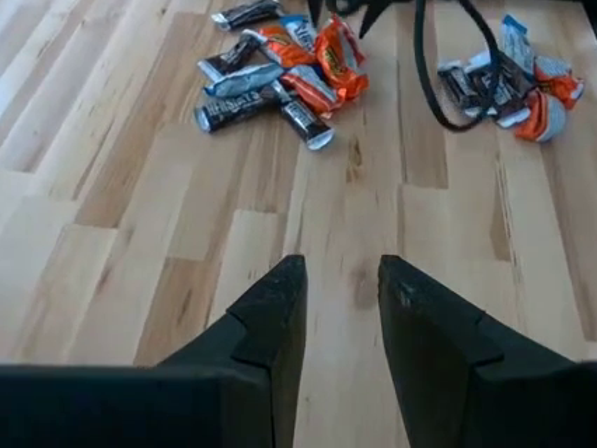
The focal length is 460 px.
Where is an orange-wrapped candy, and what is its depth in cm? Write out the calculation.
Pixel: (338, 53)
Edges: (325, 27), (359, 95)
Apparent size = sqrt((359 - 325)**2 + (95 - 27)**2) = 76 px
Actual size ~ 7.9 cm
Depth = focal length * actual size / apparent size = 460 * 7.9 / 76 = 47.8 cm
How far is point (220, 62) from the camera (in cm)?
45.7
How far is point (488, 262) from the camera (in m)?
0.351
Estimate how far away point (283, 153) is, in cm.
40.9
